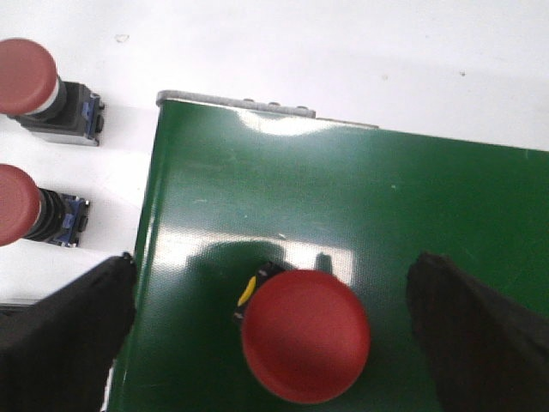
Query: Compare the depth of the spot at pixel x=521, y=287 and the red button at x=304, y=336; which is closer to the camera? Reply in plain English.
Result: Between the red button at x=304, y=336 and the spot at pixel x=521, y=287, the nearer to the camera turns out to be the red button at x=304, y=336.
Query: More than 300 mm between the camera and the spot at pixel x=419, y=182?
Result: No.
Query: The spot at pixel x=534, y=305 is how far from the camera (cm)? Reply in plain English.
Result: The distance from the camera to the spot at pixel x=534, y=305 is 20.2 cm.
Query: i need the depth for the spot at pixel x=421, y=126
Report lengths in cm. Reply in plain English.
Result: Along the camera's viewing axis, the spot at pixel x=421, y=126 is 28.7 cm out.
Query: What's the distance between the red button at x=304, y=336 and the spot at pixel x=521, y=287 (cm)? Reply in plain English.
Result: In the real scene, the red button at x=304, y=336 and the spot at pixel x=521, y=287 are separated by 13.1 cm, point to point.
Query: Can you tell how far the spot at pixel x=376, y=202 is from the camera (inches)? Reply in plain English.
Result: The z-distance from the camera to the spot at pixel x=376, y=202 is 8.1 in.
